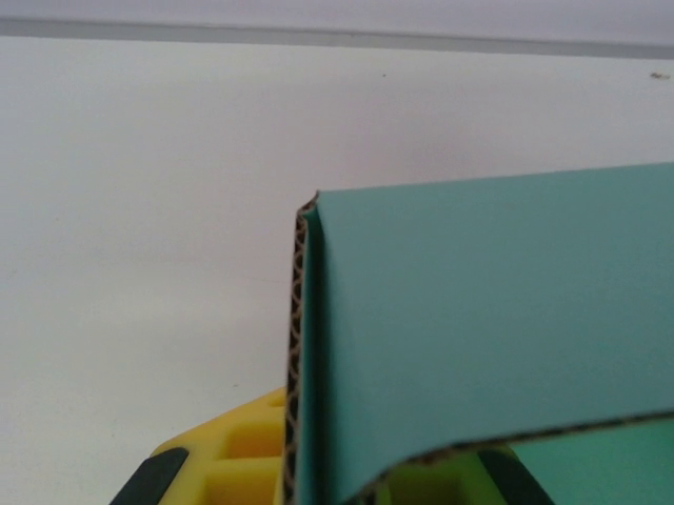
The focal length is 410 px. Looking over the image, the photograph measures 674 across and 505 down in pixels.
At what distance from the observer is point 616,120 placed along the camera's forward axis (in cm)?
37.6

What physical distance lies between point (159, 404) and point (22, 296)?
0.12 metres

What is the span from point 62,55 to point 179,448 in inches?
16.38

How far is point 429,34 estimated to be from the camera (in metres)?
0.40

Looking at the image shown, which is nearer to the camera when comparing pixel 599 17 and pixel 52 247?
pixel 52 247

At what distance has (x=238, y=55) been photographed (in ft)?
1.22

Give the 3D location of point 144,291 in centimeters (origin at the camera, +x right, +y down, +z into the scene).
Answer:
(-13.1, 2.7, 28.6)

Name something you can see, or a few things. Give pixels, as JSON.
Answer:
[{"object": "paper box", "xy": [494, 316]}]

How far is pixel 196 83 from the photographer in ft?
1.17

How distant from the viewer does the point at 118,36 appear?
14.67 inches

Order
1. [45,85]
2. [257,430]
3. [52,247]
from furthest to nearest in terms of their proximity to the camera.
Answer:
[45,85]
[52,247]
[257,430]

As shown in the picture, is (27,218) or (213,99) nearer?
(27,218)

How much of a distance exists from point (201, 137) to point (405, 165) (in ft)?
0.55

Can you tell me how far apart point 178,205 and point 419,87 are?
23.4 centimetres

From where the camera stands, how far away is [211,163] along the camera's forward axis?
32.7 cm

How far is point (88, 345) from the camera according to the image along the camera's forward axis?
0.885ft

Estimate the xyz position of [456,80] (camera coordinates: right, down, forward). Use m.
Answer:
(0.113, -0.159, 0.380)

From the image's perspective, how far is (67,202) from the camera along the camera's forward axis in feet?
1.00
